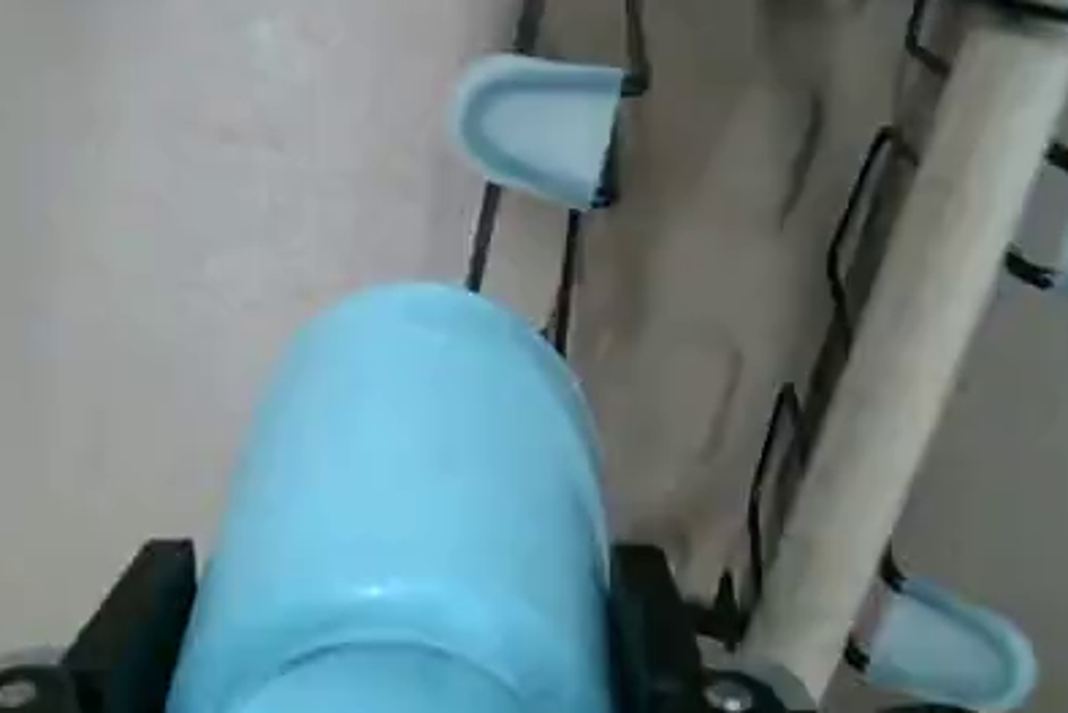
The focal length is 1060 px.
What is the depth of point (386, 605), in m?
0.12
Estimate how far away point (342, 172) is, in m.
0.32
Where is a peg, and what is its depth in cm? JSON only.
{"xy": [538, 120], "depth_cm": 15.3}
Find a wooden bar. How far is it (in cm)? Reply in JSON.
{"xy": [947, 231], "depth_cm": 12.6}
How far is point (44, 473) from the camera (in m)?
0.37
